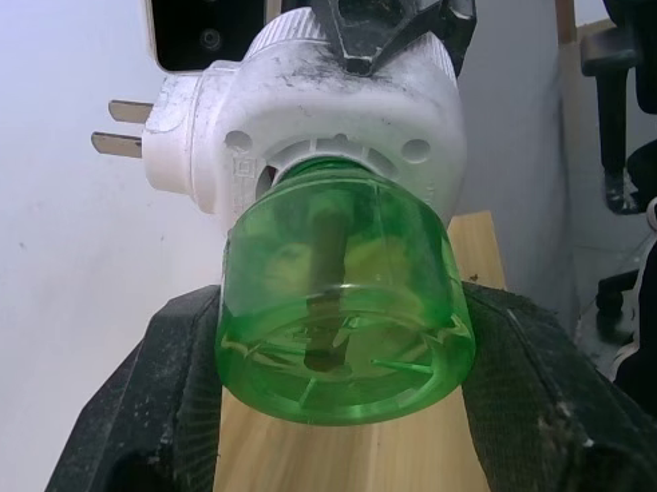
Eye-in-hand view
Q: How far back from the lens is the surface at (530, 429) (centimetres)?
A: ~6.7cm
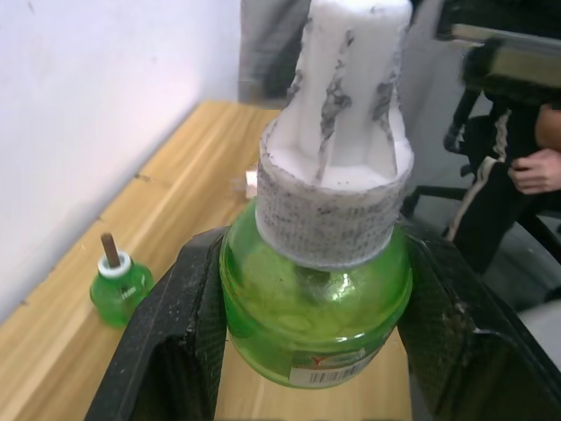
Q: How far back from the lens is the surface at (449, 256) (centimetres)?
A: ~7.2cm
